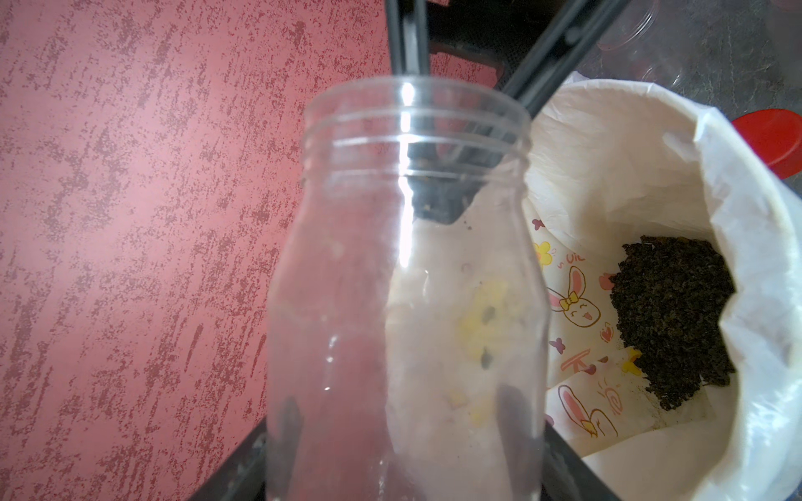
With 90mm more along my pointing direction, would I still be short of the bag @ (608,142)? yes
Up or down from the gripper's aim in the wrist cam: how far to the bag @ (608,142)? up: 60mm
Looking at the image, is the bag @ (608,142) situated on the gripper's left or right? right
